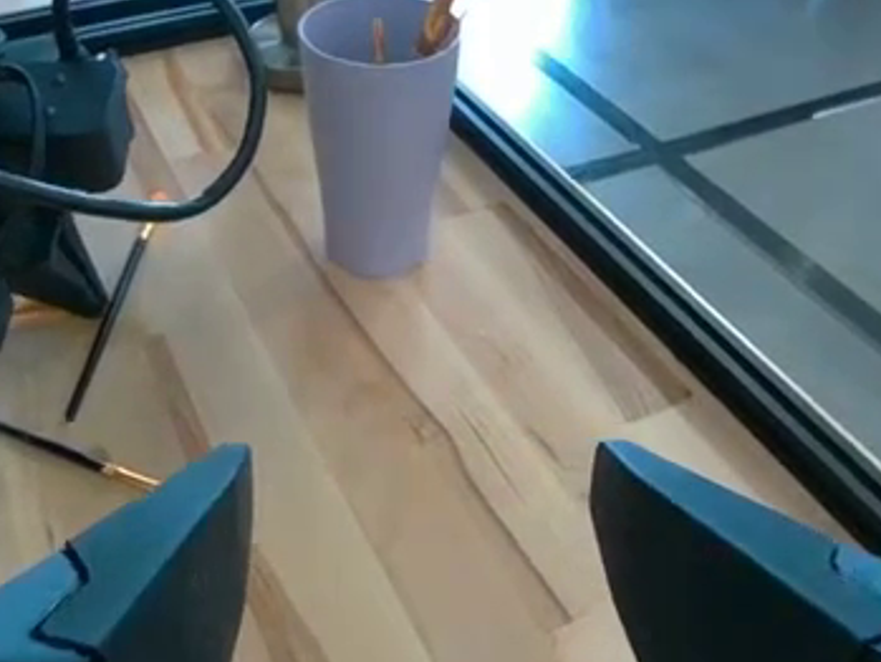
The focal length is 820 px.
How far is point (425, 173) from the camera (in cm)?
41.0
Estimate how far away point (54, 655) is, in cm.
5.7
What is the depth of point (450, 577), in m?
0.330
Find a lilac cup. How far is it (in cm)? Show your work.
Position in the image: (382, 127)
Opposite edges: (311, 135), (448, 135)
Apparent size = 448 - 311 = 137 px
Physical size ≈ 6.6 cm
Distance = focal length × physical size / apparent size = 820 × 6.6 / 137 = 39.5 cm
